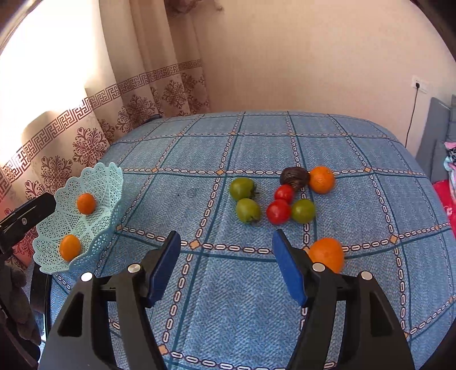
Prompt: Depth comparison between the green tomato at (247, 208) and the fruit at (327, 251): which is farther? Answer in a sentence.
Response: The green tomato is the more distant one.

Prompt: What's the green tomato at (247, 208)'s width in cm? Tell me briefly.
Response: About 2.7cm across.

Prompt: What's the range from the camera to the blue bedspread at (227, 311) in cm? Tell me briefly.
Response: 13.5cm from the camera.

